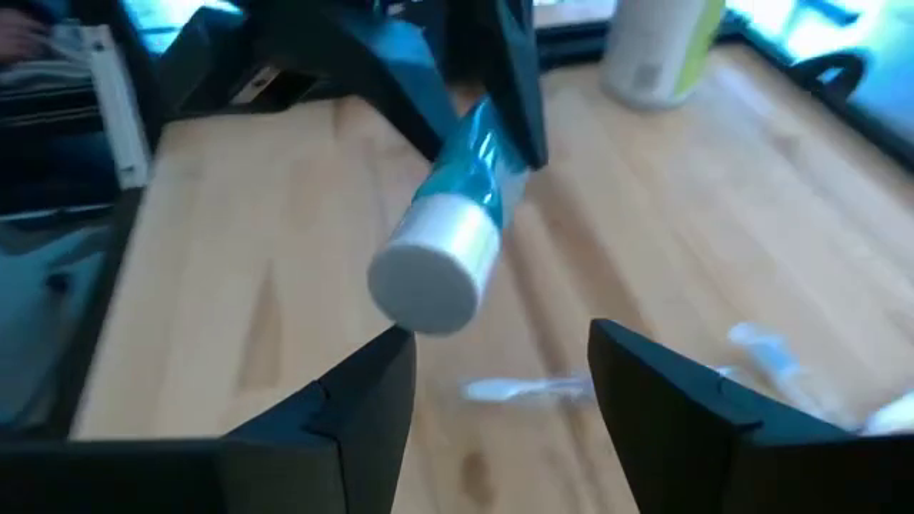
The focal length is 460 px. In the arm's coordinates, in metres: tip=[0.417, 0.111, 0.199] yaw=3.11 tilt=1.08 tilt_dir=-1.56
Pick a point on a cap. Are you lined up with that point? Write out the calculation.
Cap: pixel (436, 271)
Spot straight below the gripper: (510, 334)
Offset right in the image ≈ -0.014 m
Offset up in the image ≈ -0.005 m (measured parallel to the ground, though from here the point appears above the landing spot)
Image right, in the arm's axes = (cos(yaw), sin(yaw)) = (cos(3.11), sin(3.11)) = (-1.000, 0.032)
Image up, in the arm's axes = (-sin(yaw), cos(yaw)) = (-0.032, -1.000)
Move = offset right * image right + offset up * image up = -0.014 * (-1.000, 0.032) + (-0.005) * (-0.032, -1.000) = (0.014, 0.005) m
Target = tip + move = (0.417, 0.111) + (0.014, 0.005) = (0.431, 0.116) m
Distance to move = sqrt(0.014^2 + 0.005^2) = 0.015 m
Lined up (within 0.02 m)? 0.015 < 0.02, so yes
